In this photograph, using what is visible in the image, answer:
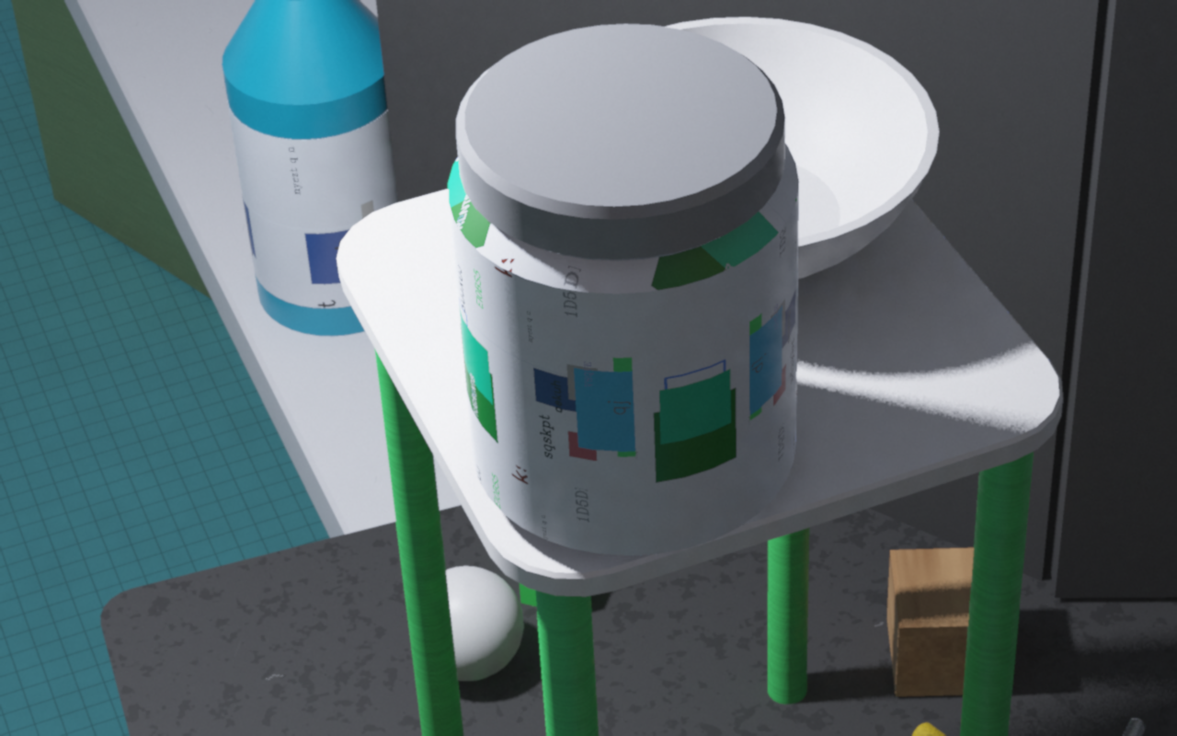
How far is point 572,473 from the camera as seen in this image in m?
0.623

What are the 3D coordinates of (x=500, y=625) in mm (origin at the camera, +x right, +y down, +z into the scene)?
(-30, 88, 920)

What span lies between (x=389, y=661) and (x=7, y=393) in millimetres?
1423

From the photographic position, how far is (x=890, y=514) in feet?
3.263

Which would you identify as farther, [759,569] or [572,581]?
[759,569]

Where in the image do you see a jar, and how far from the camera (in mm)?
[627, 287], 585 mm

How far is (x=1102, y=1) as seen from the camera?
808 millimetres

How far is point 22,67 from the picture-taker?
2683 millimetres

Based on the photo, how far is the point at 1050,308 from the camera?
889 mm

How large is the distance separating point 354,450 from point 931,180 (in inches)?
10.66

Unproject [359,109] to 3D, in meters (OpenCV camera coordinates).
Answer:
(-0.088, -0.099, 1.025)

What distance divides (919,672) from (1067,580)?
0.071m

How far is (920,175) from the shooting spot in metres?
0.701

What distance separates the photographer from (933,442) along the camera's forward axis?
671mm

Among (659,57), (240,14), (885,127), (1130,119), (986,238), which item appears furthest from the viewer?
(240,14)

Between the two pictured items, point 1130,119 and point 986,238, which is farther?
point 986,238

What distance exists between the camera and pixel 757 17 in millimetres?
890

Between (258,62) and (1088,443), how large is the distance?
1.133 ft
